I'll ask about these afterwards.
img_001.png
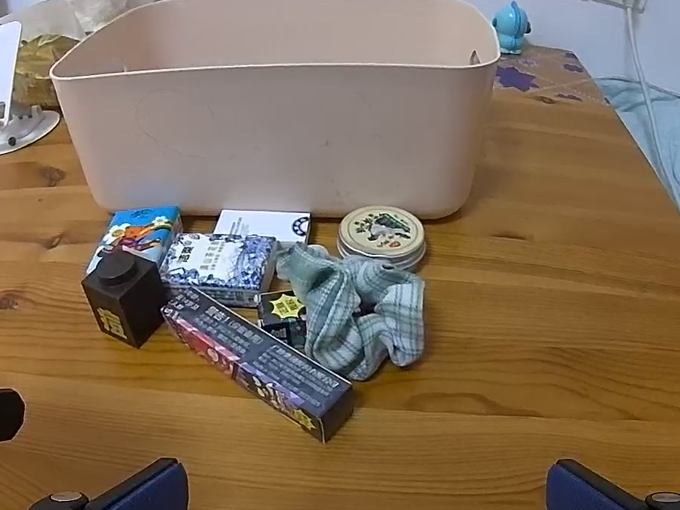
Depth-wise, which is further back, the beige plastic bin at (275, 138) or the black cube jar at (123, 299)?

The beige plastic bin

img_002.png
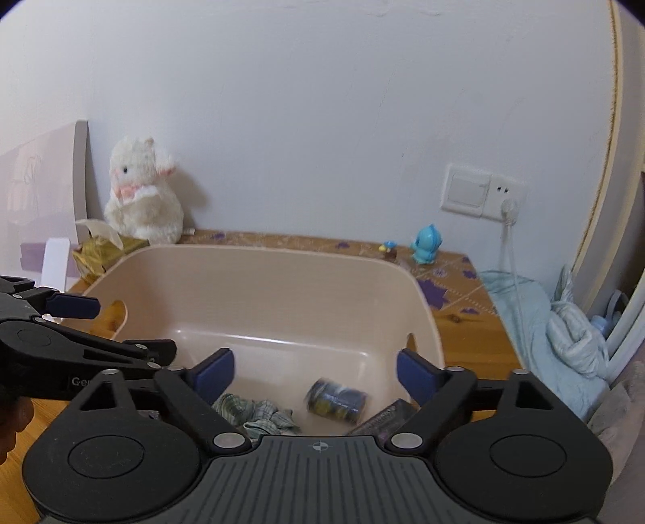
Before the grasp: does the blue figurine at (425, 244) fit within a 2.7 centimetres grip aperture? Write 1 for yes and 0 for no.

0

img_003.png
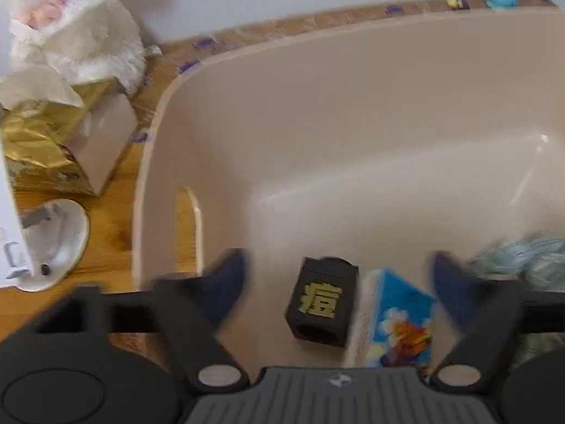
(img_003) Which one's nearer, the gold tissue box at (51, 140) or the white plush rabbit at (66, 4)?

The gold tissue box

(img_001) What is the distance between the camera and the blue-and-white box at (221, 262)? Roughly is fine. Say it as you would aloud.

Thirty-one centimetres

